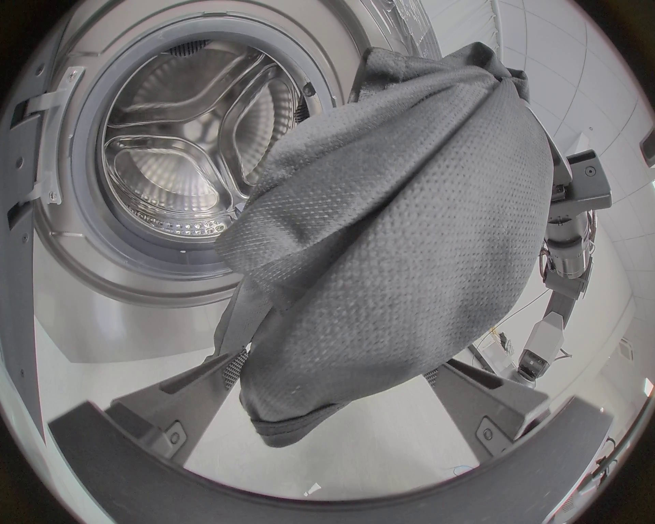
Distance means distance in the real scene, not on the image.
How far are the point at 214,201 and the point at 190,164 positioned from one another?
0.128 meters

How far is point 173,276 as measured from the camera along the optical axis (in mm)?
199

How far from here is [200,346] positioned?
14.01 inches

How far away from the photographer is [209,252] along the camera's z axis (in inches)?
10.40

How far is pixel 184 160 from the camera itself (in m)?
0.312

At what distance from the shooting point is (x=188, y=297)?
0.244m

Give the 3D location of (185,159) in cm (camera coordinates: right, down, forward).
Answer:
(-33.4, -24.1, 31.2)

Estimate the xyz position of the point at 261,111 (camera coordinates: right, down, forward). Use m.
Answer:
(-0.164, -0.374, 0.344)

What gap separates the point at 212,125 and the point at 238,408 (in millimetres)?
683

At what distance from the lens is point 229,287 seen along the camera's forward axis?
290mm

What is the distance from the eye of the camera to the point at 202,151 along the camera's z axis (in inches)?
12.73

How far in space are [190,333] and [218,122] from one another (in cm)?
46.7

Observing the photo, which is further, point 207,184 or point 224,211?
point 224,211

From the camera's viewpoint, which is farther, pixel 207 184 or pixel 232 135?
pixel 207 184

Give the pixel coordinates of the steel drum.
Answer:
(171, 158)

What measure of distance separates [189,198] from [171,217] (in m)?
0.068

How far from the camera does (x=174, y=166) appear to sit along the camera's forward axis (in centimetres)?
30.3

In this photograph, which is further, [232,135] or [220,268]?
[232,135]
